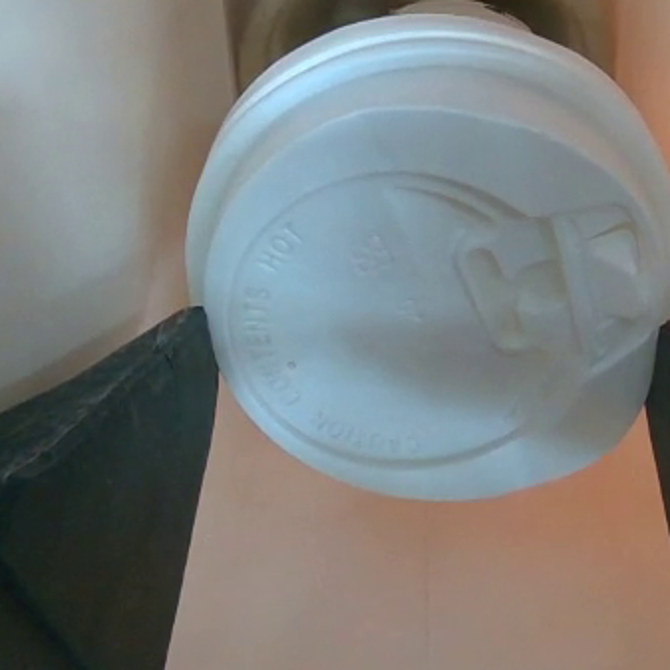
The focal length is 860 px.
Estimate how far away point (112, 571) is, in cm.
9.9
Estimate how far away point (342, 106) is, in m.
0.126
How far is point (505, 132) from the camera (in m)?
0.126
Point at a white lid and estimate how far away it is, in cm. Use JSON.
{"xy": [438, 241], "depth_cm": 13.2}
